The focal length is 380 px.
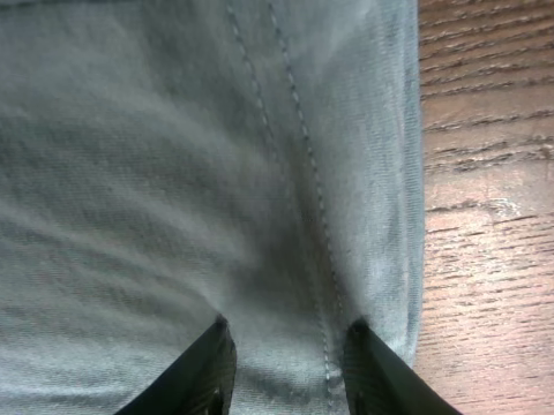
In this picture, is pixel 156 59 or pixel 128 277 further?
pixel 128 277

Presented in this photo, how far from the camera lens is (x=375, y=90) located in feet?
0.219

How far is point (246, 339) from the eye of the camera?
0.321ft

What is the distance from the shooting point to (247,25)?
0.208 feet

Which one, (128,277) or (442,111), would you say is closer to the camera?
(442,111)

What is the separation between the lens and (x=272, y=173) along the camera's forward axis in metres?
0.077

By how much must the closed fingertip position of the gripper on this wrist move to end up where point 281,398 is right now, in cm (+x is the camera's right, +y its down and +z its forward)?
(-0.1, 2.1, 1.4)

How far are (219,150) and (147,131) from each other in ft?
0.047

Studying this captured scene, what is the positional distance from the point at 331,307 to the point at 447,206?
36mm

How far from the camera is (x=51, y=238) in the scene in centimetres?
8.6

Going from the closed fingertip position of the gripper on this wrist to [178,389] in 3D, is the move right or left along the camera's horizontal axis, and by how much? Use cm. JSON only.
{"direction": "left", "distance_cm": 1.9}

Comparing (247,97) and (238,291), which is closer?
(247,97)

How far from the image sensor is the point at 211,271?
0.292 feet

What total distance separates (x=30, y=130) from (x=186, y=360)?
0.054 m

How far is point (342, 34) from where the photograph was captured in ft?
0.207

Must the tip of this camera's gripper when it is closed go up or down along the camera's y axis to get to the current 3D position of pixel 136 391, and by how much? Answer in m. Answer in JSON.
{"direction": "down", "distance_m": 0.020}

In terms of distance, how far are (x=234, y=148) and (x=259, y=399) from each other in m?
0.077

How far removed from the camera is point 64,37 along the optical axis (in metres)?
0.065

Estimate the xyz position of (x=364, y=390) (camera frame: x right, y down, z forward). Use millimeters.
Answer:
(18, 38, 77)

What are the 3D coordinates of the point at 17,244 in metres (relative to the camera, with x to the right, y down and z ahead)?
(-0.059, 0.009, 0.087)

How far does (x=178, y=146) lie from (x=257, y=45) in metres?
0.025

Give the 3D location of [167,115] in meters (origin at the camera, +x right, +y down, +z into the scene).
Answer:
(-0.021, -0.017, 0.071)

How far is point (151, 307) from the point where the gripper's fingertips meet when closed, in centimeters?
3.5

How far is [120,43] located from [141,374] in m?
0.088

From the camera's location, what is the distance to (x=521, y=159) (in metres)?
0.072
